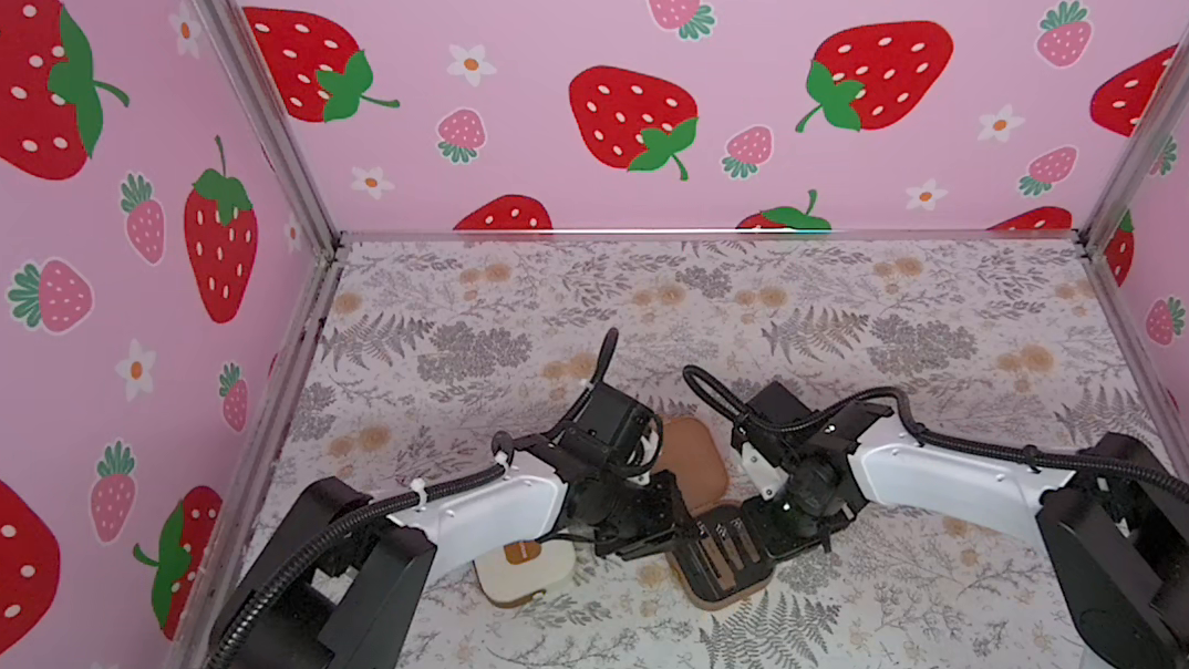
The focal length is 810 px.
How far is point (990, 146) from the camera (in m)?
1.147
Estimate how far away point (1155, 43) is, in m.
1.035
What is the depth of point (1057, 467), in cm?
53.0
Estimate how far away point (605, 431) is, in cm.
73.8
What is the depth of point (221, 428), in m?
1.003
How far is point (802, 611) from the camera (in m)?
0.874
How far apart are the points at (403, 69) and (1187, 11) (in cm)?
99.0
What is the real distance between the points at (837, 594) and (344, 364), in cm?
69.2
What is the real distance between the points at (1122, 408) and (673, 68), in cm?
72.7
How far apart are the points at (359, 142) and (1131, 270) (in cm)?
113.1
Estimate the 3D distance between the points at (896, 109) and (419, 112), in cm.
65.1
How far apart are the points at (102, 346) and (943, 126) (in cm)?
104.7
